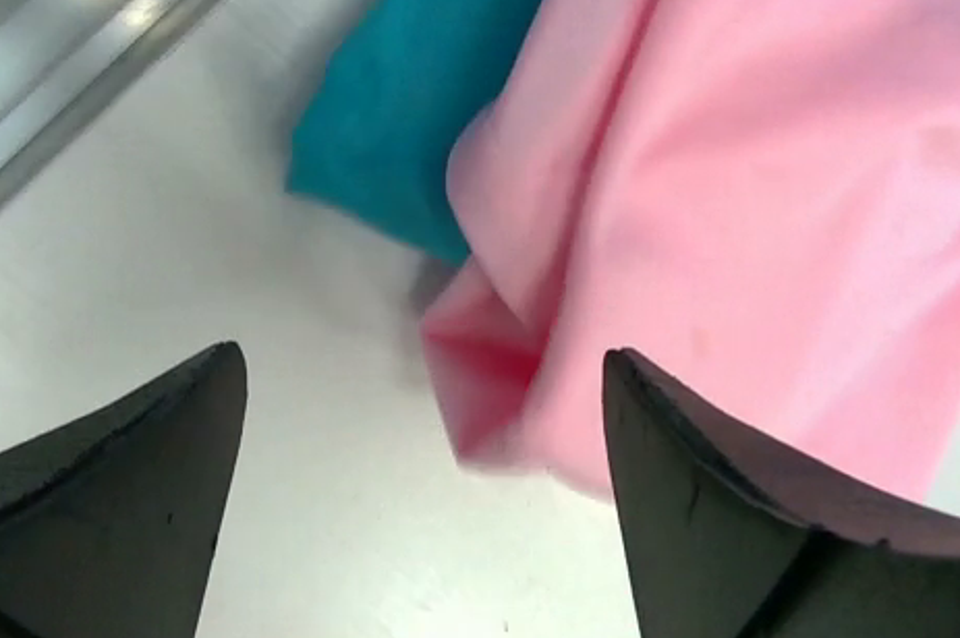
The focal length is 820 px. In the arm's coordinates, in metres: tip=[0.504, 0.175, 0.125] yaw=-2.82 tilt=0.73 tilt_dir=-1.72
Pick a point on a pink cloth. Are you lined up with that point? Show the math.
Pink cloth: pixel (778, 129)
Spot straight below the gripper: (311, 243)
Offset right in the picture ≈ 0.123 m
Offset up in the picture ≈ 0.035 m
Picture right, in the arm's axes = (cos(yaw), sin(yaw)) = (cos(-2.82), sin(-2.82)) = (-0.949, -0.316)
Picture up, in the arm's axes = (-sin(yaw), cos(yaw)) = (0.316, -0.949)
Move = offset right × picture right + offset up × picture up = 0.123 × (-0.949, -0.316) + 0.035 × (0.316, -0.949) = (-0.106, -0.072) m
Goal = tip + move = (0.504, 0.175) + (-0.106, -0.072) = (0.398, 0.103) m
Distance to move = √((-0.106)² + (-0.072)²) = 0.128 m
Lined up (within 0.02 m)? 0.128 ≥ 0.02, so no
